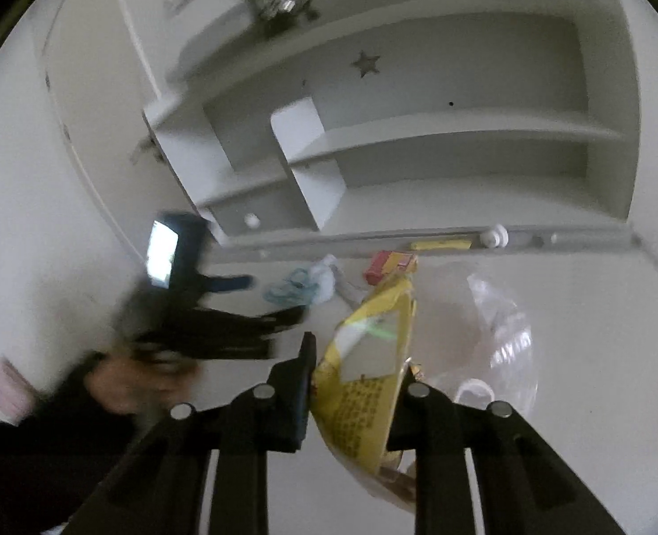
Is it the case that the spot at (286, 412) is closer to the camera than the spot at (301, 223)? yes
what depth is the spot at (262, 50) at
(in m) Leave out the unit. 0.359
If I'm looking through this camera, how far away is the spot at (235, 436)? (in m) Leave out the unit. 0.059
